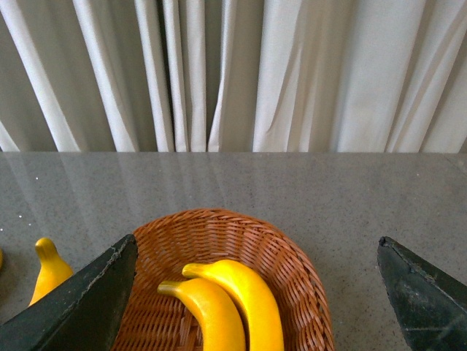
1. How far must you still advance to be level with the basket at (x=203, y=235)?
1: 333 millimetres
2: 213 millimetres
2
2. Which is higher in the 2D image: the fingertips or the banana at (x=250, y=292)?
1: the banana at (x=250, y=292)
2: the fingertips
2
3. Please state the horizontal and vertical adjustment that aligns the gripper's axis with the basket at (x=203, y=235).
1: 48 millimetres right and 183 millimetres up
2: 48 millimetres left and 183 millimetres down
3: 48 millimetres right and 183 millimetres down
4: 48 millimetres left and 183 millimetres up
2
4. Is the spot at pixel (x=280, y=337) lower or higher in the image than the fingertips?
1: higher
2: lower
2
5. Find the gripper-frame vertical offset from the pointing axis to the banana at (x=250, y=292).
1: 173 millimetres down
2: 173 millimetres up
1
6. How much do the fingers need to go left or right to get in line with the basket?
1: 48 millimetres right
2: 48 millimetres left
2
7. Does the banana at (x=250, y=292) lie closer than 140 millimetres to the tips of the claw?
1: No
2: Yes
1
